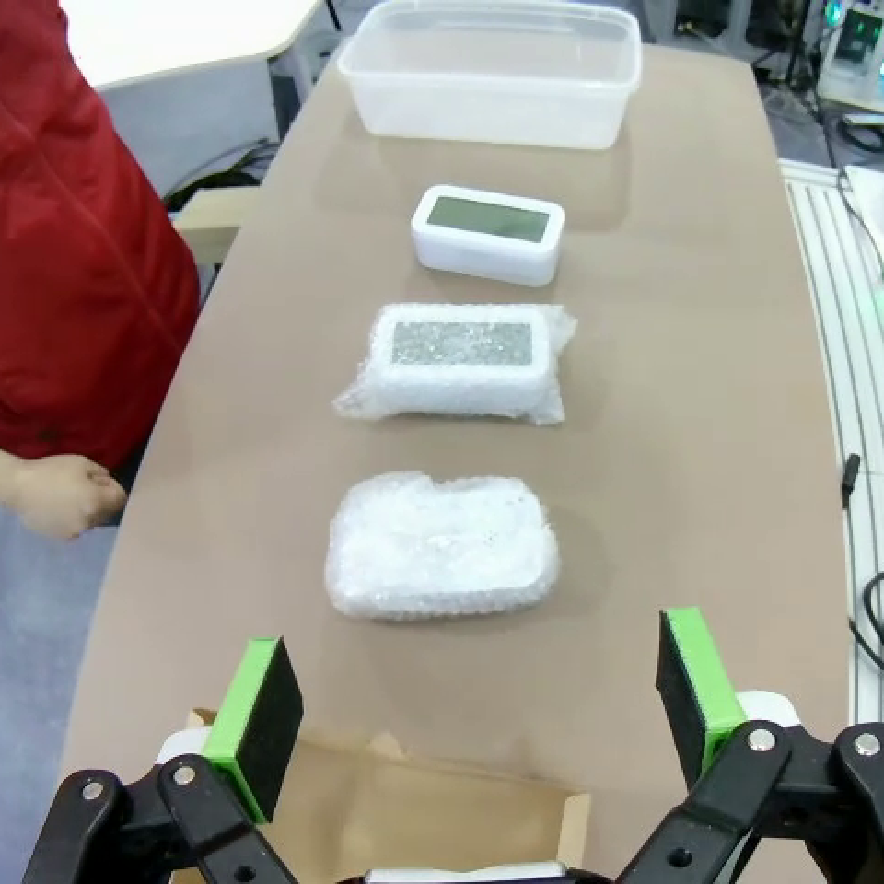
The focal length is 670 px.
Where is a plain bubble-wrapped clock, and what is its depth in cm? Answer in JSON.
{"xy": [441, 546], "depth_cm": 43.5}
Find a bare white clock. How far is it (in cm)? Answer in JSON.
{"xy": [490, 232], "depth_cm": 58.3}
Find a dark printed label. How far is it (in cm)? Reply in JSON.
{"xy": [463, 343], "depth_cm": 51.6}
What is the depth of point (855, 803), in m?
0.078
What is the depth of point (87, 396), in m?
0.643
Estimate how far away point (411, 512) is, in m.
0.440
